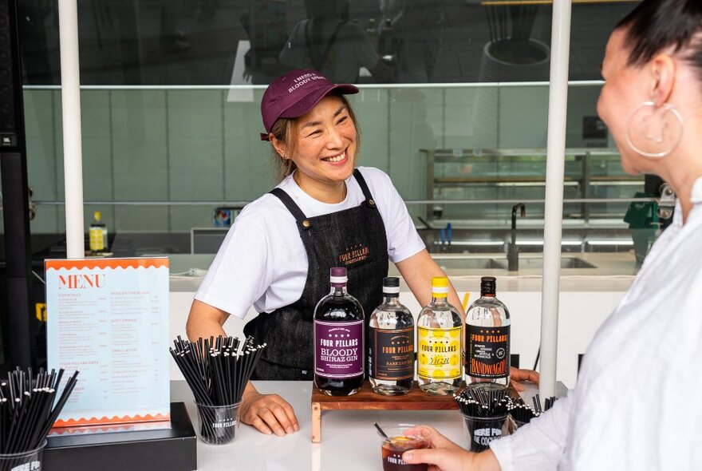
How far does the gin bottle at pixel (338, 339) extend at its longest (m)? In real life, the gin bottle at pixel (338, 339) is about 0.22 meters long.
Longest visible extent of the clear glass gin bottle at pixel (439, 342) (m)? A ruler laid along the clear glass gin bottle at pixel (439, 342) would read about 0.21 meters.
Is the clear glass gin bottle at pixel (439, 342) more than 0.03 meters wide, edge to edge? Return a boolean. True
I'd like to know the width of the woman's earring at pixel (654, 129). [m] The real-world width of the woman's earring at pixel (654, 129) is close to 0.07 meters.
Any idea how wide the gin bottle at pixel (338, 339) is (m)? The width across the gin bottle at pixel (338, 339) works out to 0.08 meters.
